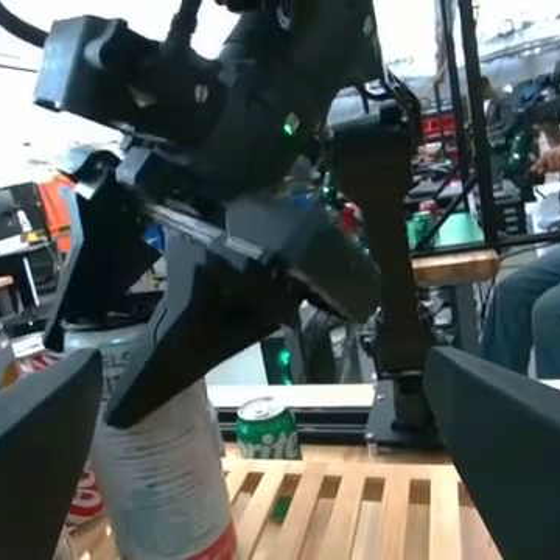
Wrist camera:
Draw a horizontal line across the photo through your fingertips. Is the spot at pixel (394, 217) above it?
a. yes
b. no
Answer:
a
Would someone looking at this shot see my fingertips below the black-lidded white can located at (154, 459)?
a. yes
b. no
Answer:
b
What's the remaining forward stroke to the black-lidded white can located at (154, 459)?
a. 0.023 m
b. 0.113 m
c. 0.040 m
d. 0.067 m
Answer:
d
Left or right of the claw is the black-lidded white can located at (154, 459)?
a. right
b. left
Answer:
b
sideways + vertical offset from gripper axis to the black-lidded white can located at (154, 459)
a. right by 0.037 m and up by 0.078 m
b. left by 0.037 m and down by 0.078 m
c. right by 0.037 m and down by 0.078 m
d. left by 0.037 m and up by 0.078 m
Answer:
b
